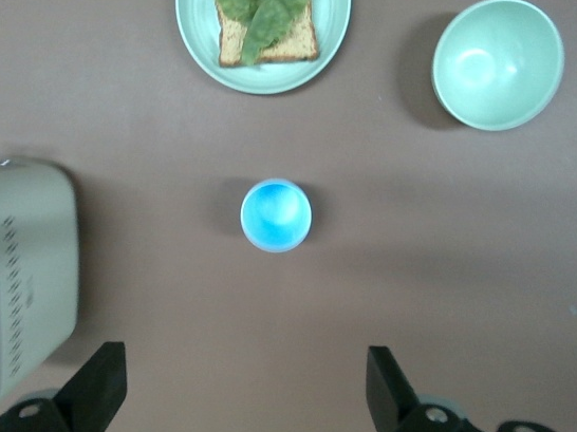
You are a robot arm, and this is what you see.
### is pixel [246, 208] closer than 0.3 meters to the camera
no

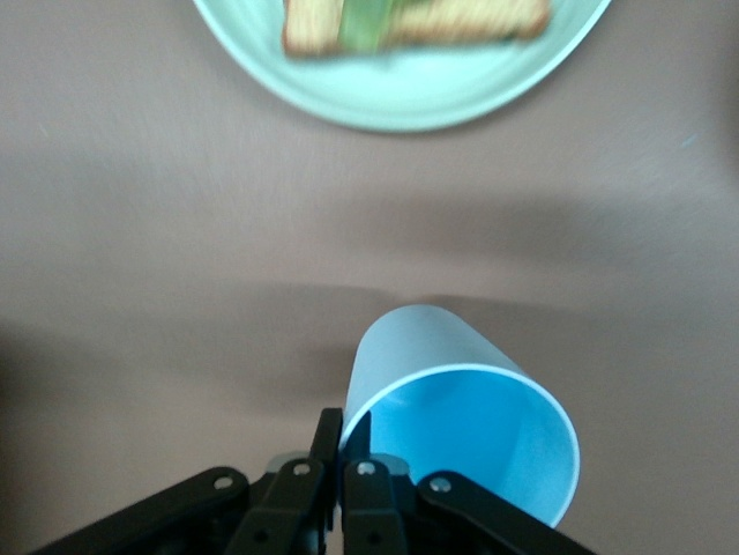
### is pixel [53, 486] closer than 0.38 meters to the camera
yes

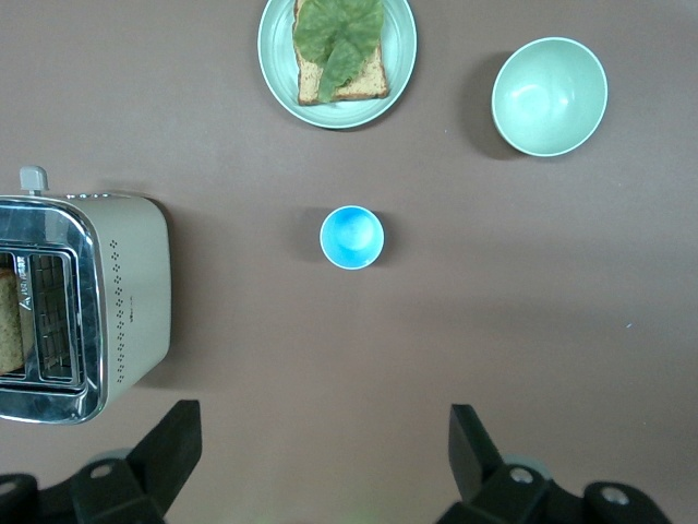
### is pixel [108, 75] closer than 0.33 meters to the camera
no

